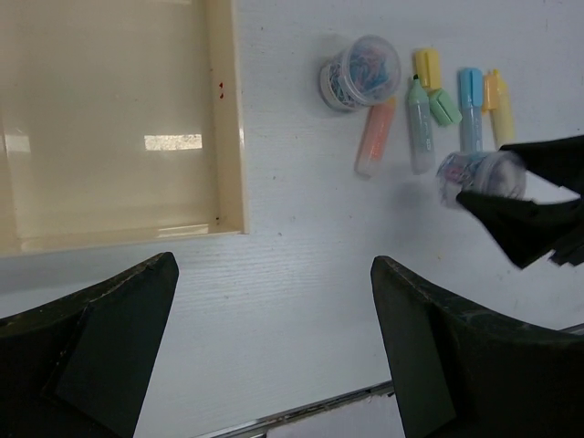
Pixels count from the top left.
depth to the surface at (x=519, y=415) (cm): 5.9
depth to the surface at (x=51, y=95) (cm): 27.2
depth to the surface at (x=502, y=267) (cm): 47.9
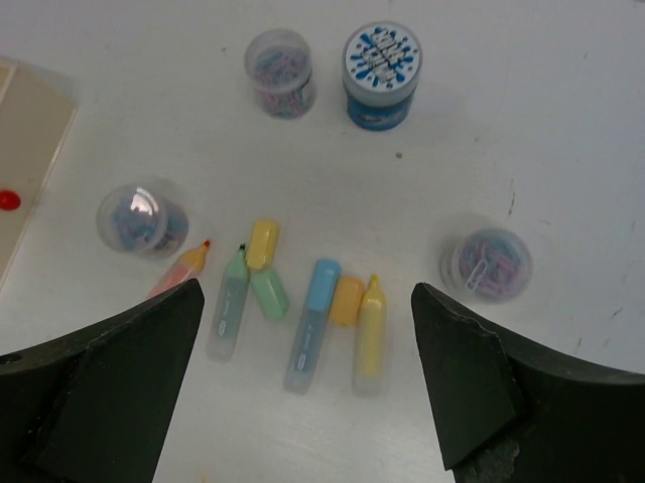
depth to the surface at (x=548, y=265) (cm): 34.7
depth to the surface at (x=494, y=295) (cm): 29.8
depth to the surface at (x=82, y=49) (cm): 41.0
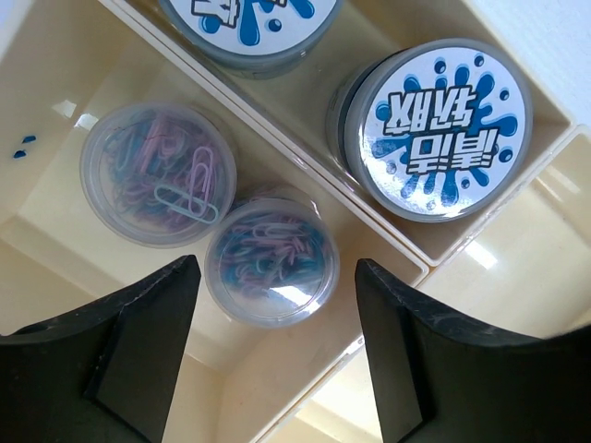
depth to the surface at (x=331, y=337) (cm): 16.9
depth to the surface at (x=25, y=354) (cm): 5.6
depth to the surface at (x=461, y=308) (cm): 23.6
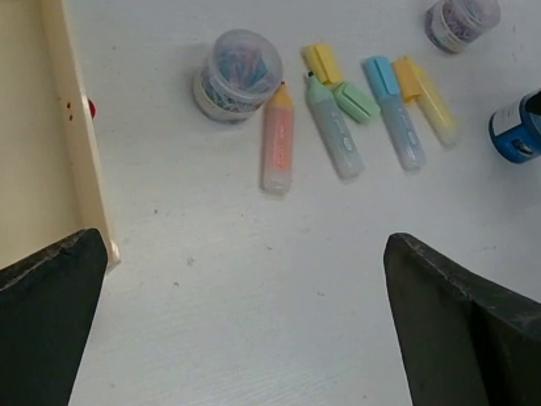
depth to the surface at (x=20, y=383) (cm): 10.2
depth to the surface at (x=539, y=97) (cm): 49.7
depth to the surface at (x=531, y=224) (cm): 55.2
